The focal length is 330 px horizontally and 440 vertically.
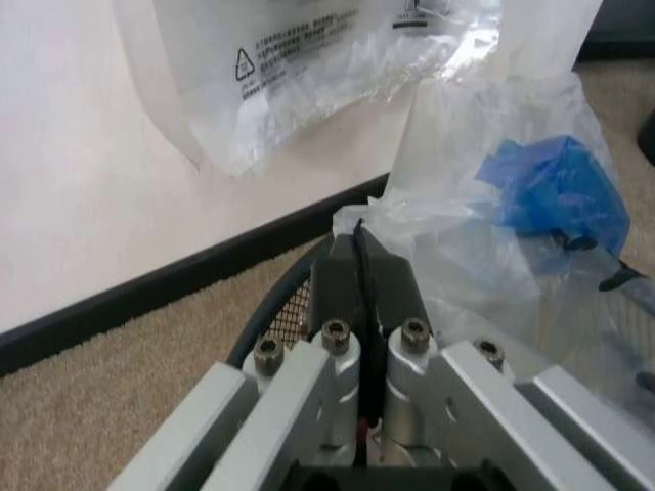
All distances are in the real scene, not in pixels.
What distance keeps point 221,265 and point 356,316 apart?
1.267ft

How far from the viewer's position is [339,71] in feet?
1.063

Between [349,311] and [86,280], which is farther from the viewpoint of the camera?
[86,280]

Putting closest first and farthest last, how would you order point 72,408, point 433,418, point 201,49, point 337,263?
1. point 433,418
2. point 337,263
3. point 201,49
4. point 72,408

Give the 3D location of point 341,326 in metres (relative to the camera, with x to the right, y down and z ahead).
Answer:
(0.004, 0.016, 0.089)

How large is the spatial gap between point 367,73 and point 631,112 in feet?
2.415

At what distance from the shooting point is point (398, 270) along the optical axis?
0.109m

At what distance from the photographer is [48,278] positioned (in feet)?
1.164

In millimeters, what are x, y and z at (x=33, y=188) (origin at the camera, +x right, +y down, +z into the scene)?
(-268, -41, 302)

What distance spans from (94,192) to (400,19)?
0.334 meters

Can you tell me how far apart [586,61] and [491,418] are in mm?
1045

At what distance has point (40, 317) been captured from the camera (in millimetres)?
376

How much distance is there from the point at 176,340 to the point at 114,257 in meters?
0.106

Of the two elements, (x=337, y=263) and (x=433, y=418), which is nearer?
(x=433, y=418)

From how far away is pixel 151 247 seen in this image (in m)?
0.394

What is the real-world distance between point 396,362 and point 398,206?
8.5 cm

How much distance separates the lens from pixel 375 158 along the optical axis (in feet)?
1.587

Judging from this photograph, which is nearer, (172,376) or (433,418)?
(433,418)

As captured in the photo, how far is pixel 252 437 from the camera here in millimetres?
61

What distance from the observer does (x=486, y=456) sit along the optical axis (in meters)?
0.066

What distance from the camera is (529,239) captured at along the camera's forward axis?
153 millimetres

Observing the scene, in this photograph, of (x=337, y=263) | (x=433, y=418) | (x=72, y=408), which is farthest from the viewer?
(x=72, y=408)

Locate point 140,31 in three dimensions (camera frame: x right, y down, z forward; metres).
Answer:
(-0.111, -0.098, 0.199)
